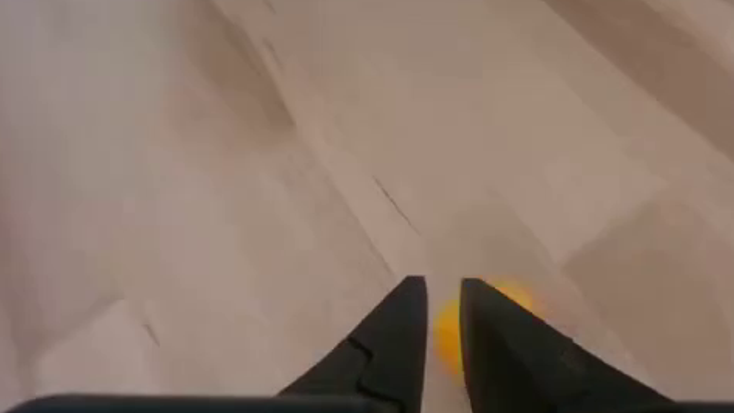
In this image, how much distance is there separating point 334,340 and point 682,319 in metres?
0.111

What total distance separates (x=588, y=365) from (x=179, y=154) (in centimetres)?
19.3

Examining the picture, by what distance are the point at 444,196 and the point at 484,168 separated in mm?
18

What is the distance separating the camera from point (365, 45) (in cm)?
21.3

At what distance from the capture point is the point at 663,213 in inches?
6.19

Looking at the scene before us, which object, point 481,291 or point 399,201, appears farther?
point 399,201

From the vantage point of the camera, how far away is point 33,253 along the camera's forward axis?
0.724ft

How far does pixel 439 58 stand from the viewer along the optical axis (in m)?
0.201

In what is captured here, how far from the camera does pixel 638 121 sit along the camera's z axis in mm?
170

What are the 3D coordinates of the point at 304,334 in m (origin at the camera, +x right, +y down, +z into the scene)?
(-0.021, 0.044, 0.176)

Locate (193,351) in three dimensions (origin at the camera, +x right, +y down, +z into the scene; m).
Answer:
(-0.062, 0.052, 0.185)

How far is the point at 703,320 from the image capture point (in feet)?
0.470

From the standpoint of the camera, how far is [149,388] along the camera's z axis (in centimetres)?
18.5

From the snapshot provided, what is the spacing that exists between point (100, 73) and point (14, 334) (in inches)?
4.79

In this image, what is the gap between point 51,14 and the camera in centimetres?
27.4

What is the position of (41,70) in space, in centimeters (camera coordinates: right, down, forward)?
(-16.1, -6.7, 26.1)

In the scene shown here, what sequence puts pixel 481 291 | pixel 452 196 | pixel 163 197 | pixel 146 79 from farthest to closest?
pixel 146 79 → pixel 163 197 → pixel 452 196 → pixel 481 291

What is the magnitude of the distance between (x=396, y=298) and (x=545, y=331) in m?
0.027

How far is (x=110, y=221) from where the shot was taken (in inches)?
8.50

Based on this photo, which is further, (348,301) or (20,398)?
(20,398)

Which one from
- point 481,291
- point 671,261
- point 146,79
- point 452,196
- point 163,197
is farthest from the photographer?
point 146,79

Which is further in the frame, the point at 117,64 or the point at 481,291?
the point at 117,64

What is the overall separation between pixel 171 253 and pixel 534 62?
0.523 feet
